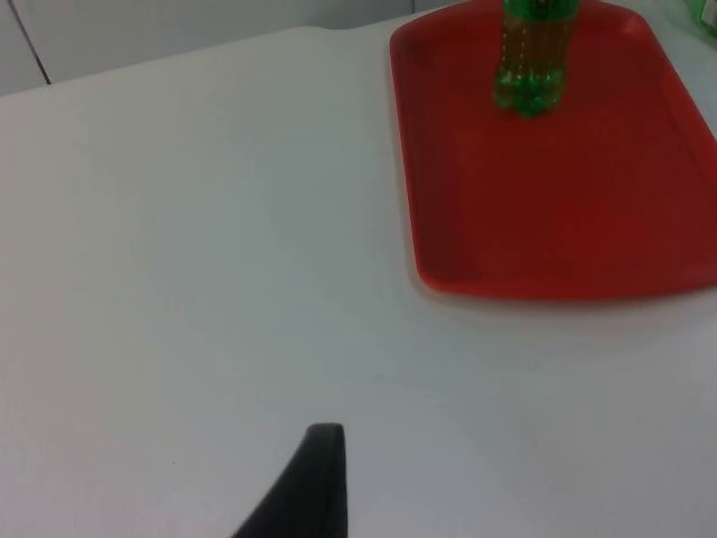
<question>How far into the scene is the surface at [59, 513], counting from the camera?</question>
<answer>40.8 cm</answer>
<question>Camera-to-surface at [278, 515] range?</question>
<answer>8.6 cm</answer>
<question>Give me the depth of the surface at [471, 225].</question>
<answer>53.4 cm</answer>
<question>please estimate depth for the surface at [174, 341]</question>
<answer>48.3 cm</answer>
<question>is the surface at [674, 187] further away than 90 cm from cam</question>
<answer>Nope</answer>
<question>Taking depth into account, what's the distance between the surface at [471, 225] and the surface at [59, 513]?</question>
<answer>34.2 cm</answer>
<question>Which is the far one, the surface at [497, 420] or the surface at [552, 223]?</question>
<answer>The surface at [552, 223]</answer>
